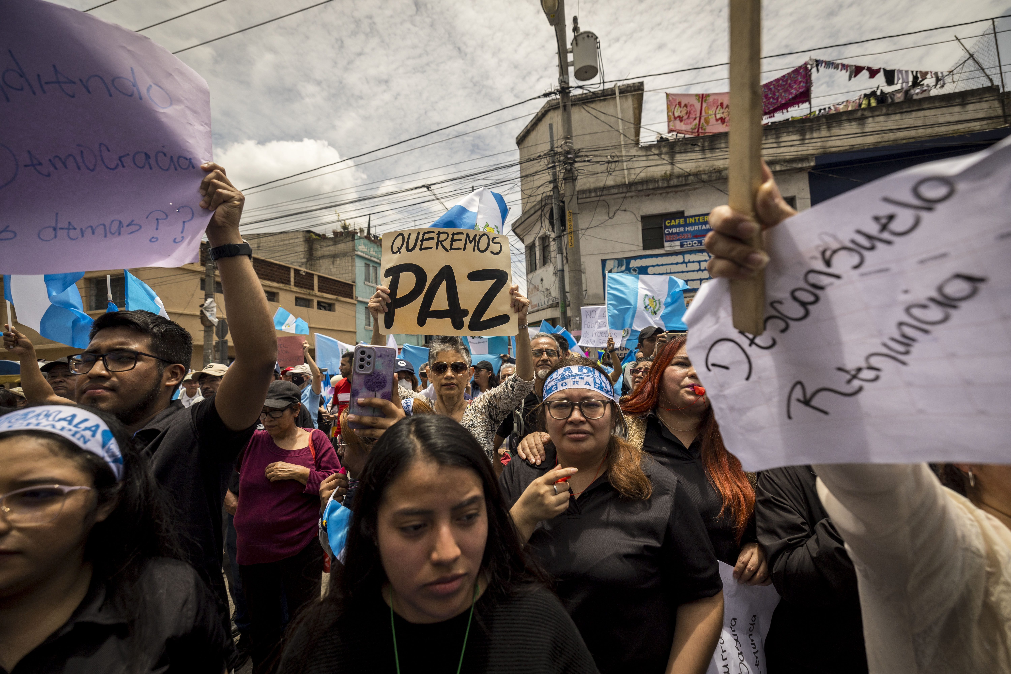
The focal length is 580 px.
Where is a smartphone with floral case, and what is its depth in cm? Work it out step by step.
Location: (371, 379)
Opposite edges: (359, 427), (379, 347)
Apparent size = √((379 - 359)² + (427 - 347)²) = 82 px
True size ≈ 15.1 cm
Depth = focal length × true size / apparent size = 580 × 15.1 / 82 = 106.8 cm
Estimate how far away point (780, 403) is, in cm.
59.4
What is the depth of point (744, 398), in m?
0.61
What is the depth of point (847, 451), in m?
0.56
